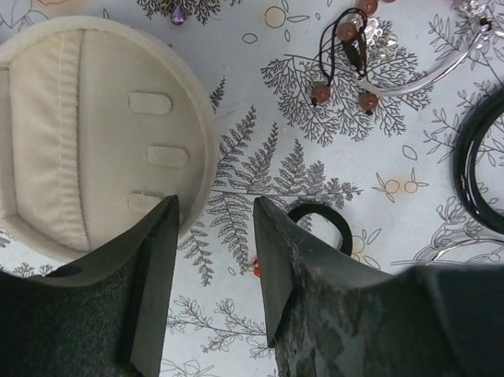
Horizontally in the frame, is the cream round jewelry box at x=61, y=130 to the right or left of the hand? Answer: left
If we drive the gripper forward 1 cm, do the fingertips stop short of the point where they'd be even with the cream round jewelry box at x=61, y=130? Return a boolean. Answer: true
